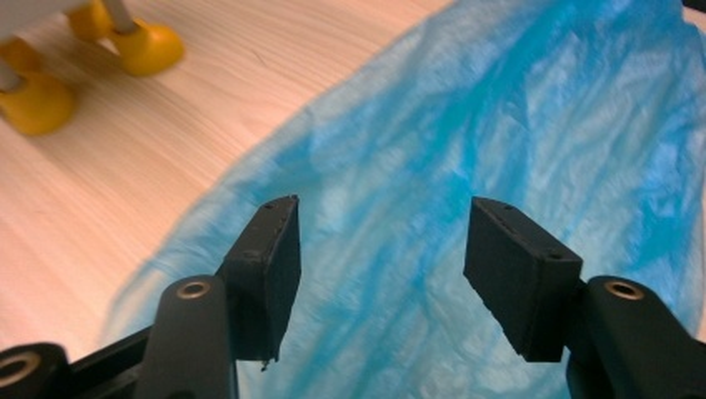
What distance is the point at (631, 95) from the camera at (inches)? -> around 9.2 in
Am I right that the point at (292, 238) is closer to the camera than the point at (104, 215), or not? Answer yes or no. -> yes
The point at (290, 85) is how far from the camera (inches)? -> around 10.4 in
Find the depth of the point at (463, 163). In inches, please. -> around 8.4 in
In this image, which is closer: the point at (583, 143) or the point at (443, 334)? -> the point at (443, 334)
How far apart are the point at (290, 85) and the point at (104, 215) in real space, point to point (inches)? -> around 5.7 in
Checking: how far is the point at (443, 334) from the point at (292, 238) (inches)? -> around 4.6 in
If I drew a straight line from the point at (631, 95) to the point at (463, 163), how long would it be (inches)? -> around 5.0 in
